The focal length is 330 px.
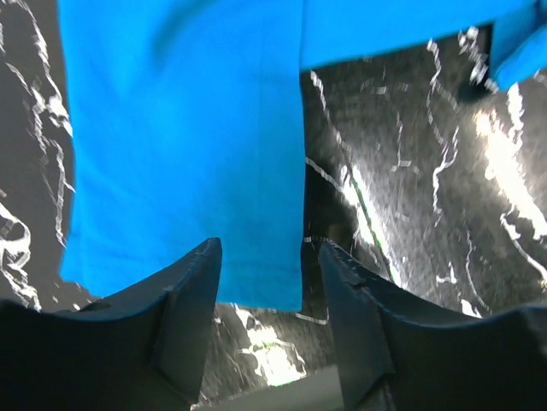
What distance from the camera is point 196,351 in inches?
4.09

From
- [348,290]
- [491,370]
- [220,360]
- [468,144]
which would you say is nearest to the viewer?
[491,370]

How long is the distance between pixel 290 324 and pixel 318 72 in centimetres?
13.7

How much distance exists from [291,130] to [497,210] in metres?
0.11

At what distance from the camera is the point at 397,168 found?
173 mm

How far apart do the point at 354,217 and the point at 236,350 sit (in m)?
0.10

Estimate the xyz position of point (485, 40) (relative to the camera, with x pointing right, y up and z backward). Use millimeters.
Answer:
(105, 84, -164)

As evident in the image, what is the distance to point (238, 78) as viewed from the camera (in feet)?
0.57

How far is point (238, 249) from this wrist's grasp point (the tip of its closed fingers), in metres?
0.04

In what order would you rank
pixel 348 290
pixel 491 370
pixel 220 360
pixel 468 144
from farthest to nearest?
pixel 220 360, pixel 468 144, pixel 348 290, pixel 491 370

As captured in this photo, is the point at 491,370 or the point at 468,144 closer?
the point at 491,370

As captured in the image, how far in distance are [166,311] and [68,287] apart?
16.1cm

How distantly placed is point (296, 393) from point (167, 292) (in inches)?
5.37

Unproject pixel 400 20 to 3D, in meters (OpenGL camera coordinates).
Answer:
(0.062, 0.093, -0.163)

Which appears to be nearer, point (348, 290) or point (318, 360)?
point (348, 290)

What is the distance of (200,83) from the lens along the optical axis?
17.7cm

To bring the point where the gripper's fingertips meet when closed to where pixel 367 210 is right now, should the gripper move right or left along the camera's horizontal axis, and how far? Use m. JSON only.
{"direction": "right", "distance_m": 0.051}

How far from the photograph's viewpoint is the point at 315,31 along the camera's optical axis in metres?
0.17

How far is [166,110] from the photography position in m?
0.18

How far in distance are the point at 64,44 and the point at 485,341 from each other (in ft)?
0.76

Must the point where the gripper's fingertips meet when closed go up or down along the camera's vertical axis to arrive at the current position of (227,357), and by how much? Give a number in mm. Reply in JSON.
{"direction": "down", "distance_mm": 66}

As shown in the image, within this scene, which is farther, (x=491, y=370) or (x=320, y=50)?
(x=320, y=50)

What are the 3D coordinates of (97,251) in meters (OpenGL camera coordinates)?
(-0.101, -0.024, -0.189)

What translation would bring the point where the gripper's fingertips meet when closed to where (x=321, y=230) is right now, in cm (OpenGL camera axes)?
(2.7, 0.7, -3.1)

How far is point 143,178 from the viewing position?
184mm

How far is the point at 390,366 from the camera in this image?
6.1cm

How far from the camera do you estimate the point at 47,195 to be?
19.8cm
